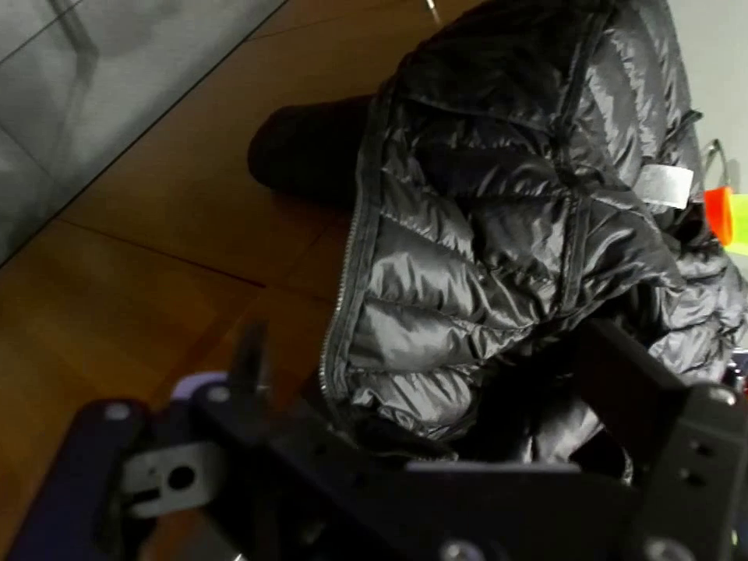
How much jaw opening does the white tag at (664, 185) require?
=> I'd put it at 4.6 centimetres.
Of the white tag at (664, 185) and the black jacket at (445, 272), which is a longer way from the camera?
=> My answer is the white tag.
